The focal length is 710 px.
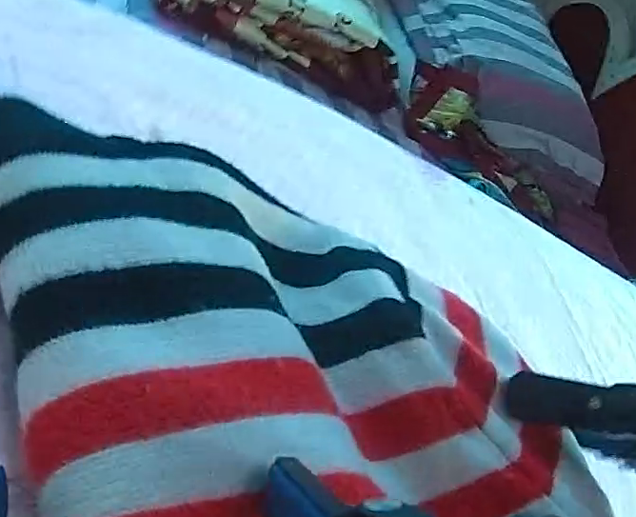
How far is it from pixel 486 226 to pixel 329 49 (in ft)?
2.771

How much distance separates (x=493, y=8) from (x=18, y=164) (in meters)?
1.665

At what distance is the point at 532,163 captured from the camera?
1535 millimetres

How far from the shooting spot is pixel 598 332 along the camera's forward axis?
0.487m

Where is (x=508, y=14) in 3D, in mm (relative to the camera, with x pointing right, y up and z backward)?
(504, 605, -1661)

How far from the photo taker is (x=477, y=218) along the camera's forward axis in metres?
0.473

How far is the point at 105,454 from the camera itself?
5.52 inches

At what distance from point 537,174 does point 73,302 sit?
151.6cm

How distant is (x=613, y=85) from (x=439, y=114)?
0.716m

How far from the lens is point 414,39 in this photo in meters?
1.584

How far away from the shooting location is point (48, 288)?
0.163 m

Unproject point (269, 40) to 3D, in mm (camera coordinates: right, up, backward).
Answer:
(-73, 383, -1199)

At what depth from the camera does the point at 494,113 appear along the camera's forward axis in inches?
58.01

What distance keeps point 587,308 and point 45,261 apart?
43.6 cm

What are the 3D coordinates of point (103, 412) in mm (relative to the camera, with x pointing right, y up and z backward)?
(-46, -34, -146)

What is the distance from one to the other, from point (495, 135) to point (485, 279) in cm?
114.6

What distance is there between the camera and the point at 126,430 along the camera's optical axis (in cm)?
14.4

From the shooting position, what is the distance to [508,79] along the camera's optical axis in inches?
58.41
